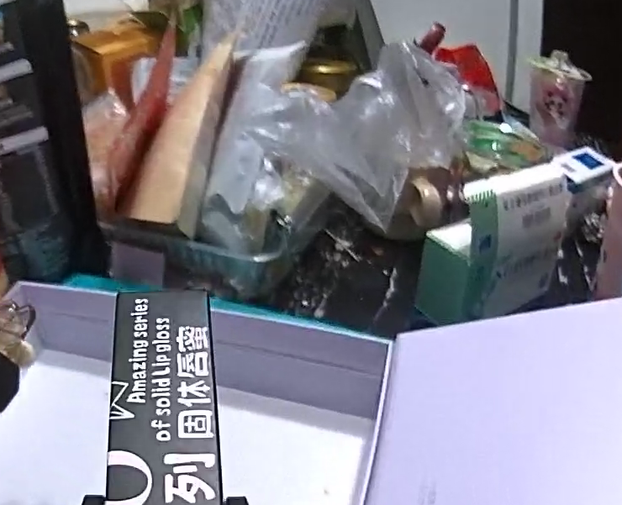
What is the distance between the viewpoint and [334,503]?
0.742 feet

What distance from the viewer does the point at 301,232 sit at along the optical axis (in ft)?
1.174

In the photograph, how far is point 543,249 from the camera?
0.347 meters

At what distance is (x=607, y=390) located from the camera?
0.166 m

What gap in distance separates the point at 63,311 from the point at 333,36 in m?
0.366

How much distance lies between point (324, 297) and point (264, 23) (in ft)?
0.813

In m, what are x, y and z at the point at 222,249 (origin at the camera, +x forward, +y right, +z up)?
(0.350, -0.060, 0.002)

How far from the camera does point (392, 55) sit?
0.375 meters

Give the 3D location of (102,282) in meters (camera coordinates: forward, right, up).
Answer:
(0.368, -0.157, -0.020)

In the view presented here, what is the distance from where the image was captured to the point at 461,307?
32.0 centimetres

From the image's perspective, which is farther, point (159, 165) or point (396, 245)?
point (396, 245)

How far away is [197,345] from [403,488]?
9.7 cm

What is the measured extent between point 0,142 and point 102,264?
0.127 metres

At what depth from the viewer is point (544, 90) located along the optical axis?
2.022 feet

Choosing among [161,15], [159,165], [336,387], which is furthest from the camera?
[161,15]

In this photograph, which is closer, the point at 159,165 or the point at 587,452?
the point at 587,452

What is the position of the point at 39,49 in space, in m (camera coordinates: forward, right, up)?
(0.288, -0.163, 0.143)

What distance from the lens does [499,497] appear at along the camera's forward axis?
0.149 meters

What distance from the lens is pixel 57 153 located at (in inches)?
12.59

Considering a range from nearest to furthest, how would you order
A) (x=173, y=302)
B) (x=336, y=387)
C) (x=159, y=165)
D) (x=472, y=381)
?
(x=173, y=302), (x=472, y=381), (x=336, y=387), (x=159, y=165)

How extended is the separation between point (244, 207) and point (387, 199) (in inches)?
3.75

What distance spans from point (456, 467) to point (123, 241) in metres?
0.288
